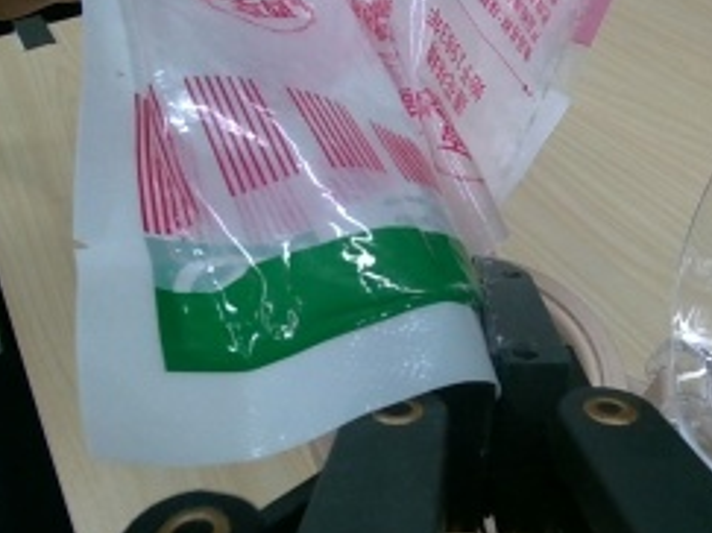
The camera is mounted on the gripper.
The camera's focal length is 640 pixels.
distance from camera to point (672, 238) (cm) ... 30.2
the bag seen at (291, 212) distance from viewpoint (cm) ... 8.6
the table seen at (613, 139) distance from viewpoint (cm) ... 35.8
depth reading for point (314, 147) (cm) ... 9.0
